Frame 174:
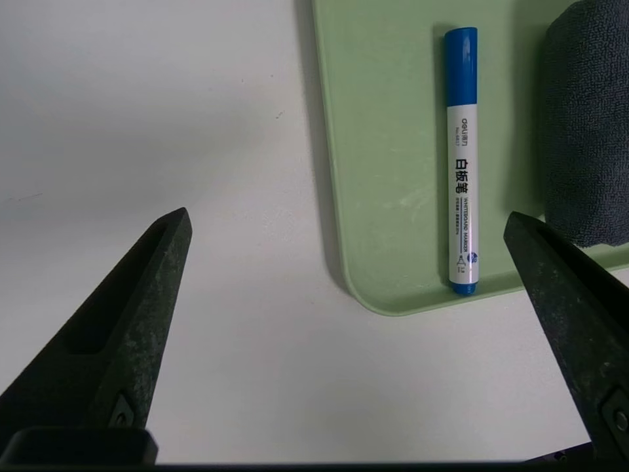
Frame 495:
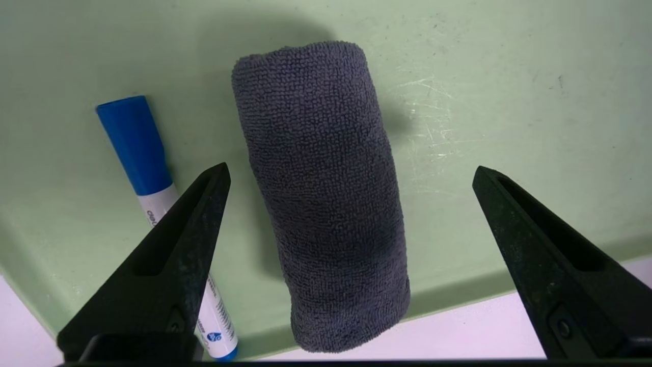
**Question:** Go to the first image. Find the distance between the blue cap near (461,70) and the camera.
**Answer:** ~8.6 in

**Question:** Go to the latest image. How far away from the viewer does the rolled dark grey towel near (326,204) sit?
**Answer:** ~4.4 in

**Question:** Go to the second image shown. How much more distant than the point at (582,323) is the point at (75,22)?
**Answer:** ~2.0 in

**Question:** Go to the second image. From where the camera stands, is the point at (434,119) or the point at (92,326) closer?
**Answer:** the point at (92,326)

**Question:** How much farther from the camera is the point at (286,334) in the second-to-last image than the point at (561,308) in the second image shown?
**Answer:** 6.5 in

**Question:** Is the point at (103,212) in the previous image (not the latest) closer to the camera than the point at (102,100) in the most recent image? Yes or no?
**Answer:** no

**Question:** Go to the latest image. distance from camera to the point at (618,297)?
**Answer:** ~2.7 in

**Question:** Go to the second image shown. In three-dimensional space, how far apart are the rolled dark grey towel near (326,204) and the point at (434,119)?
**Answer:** ~3.0 in

